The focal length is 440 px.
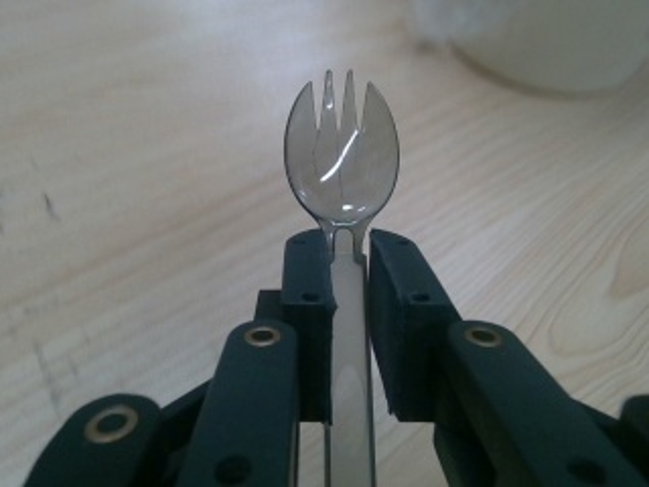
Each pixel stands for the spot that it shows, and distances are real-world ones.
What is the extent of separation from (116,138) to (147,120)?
1.9cm

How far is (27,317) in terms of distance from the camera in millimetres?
164

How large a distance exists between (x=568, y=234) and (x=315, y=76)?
0.541 ft

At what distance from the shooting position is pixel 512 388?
0.06m

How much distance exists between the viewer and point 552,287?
201 millimetres

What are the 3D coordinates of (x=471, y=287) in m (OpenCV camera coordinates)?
(0.064, 0.019, 0.195)

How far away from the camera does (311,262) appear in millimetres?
92

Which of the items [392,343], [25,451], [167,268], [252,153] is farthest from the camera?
[252,153]

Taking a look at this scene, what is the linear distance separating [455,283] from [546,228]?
0.06m

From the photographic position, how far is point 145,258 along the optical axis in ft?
0.60

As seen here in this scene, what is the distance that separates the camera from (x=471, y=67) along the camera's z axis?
290 mm

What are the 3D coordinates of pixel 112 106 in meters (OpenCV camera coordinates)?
(-0.116, -0.075, 0.233)

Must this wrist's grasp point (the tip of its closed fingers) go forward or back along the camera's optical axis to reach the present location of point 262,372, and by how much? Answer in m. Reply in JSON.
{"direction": "back", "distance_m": 0.049}

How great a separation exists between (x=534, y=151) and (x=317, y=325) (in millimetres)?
219

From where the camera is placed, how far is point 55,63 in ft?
0.81

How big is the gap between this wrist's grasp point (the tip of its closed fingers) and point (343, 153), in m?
0.03

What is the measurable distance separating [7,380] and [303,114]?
0.462 feet

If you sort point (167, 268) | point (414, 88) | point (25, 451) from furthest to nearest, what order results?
point (414, 88), point (167, 268), point (25, 451)

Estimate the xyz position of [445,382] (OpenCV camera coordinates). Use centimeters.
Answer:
(2.1, 2.4, 7.8)

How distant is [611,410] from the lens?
0.564 ft

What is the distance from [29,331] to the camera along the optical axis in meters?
0.16

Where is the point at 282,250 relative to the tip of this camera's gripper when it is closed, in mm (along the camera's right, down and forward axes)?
(-23, -3, 81)

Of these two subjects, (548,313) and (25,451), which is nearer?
(25,451)

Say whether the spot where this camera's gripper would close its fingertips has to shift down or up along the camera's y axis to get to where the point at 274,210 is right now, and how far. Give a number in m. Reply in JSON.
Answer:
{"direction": "up", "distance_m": 0.022}

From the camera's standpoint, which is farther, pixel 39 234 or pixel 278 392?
pixel 39 234

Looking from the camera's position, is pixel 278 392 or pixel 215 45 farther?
pixel 215 45

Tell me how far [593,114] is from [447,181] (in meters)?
0.12
